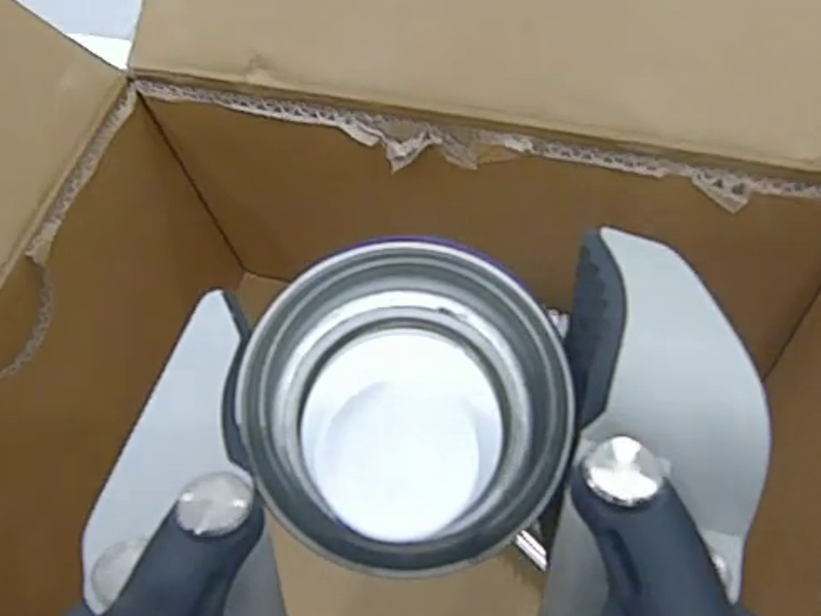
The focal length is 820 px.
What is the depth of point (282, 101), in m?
0.337
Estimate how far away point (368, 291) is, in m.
0.101
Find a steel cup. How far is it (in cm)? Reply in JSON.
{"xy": [380, 452], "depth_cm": 9.0}
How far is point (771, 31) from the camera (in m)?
0.283
